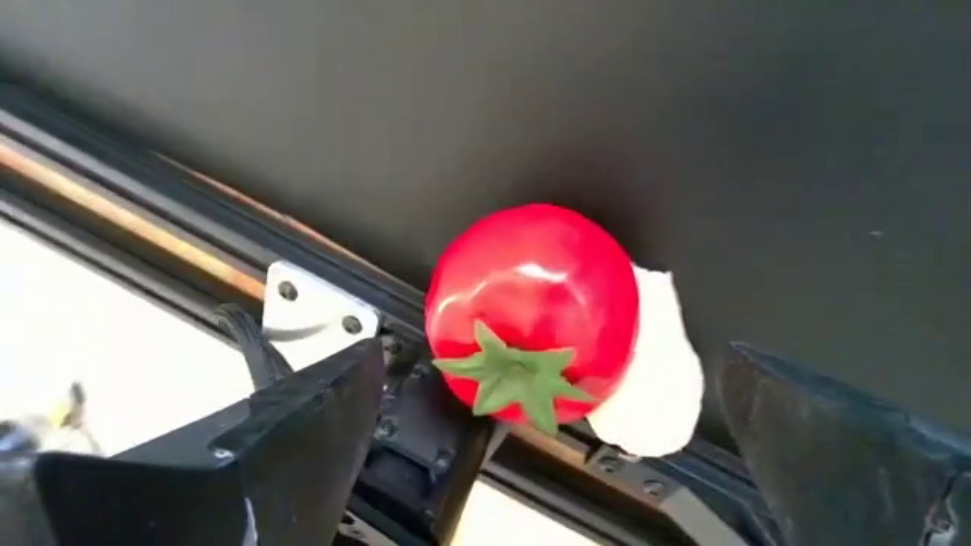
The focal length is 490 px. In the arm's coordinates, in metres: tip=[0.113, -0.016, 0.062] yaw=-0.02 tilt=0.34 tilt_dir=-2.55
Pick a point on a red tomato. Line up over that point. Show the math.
Red tomato: at (534, 285)
Where the gripper would land: (555, 300)
Error right in the picture ≈ -0.006 m
Error up in the picture ≈ 0.003 m
Picture right, in the arm's axes = (cos(yaw), sin(yaw)) = (cos(-0.02), sin(-0.02)) = (1.000, -0.020)
Picture up, in the arm's axes = (-sin(yaw), cos(yaw)) = (0.020, 1.000)
Move = error right × picture right + error up × picture up = -0.006 × (1.000, -0.020) + 0.003 × (0.020, 1.000) = (-0.006, 0.003) m
New position = tip + move = (0.113, -0.016) + (-0.006, 0.003) = (0.107, -0.013) m
Distance to move = √((-0.006)² + 0.003²) = 0.007 m
Lined up before the move (within 0.02 m)? 0.007 < 0.02, so yes
